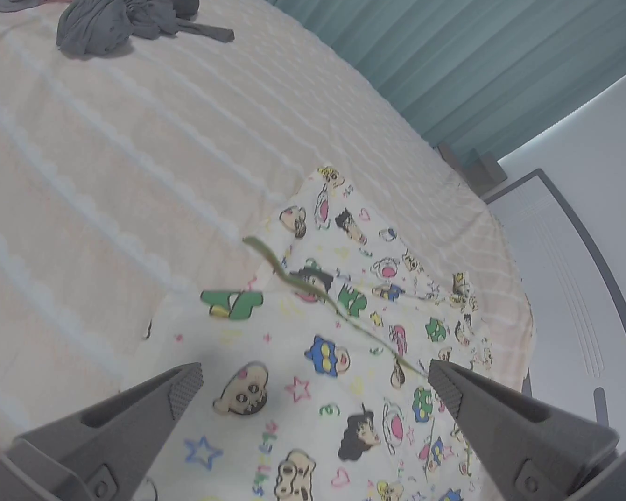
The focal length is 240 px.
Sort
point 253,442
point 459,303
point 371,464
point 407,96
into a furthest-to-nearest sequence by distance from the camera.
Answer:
point 407,96 > point 459,303 > point 371,464 > point 253,442

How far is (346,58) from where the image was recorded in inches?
45.36

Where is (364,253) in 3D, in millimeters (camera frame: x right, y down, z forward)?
(74, 5, 348)

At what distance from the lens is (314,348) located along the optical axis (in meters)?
0.227

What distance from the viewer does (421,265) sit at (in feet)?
1.446

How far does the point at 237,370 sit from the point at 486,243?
0.839 meters

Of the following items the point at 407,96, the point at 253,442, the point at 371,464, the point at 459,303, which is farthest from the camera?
the point at 407,96

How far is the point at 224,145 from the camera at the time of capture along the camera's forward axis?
28.2 centimetres

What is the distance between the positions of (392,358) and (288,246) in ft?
0.643

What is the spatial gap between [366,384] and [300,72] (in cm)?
70.6

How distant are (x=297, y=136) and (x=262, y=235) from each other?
239 mm

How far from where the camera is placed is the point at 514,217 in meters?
1.057

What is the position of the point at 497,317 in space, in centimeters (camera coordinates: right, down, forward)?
(49.4, 18.0, 53.8)

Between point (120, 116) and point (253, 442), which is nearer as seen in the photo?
point (253, 442)

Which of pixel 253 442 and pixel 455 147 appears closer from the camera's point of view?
pixel 253 442

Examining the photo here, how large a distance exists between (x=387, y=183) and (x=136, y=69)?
52.3 centimetres

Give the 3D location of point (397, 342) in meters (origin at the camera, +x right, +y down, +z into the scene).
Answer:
(0.117, 0.128, 0.313)

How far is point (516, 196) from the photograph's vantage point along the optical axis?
1111 mm

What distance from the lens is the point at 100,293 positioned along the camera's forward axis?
0.470 ft

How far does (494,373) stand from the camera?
46.4cm

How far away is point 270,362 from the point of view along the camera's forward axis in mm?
195

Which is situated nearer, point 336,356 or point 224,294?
point 224,294

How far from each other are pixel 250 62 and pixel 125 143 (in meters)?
0.375
